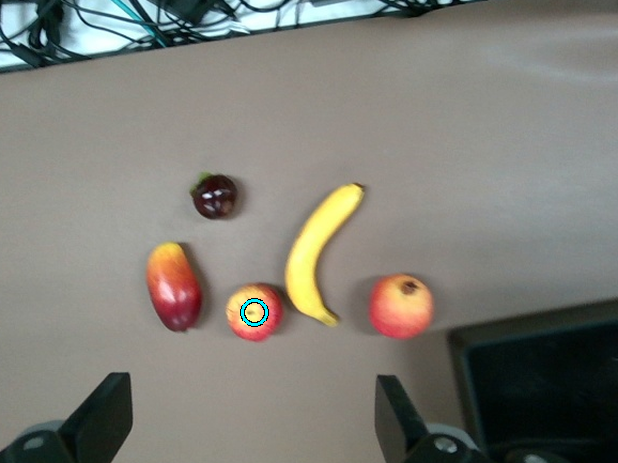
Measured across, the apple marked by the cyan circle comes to 3 inches.
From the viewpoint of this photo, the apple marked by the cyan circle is 20 inches away.
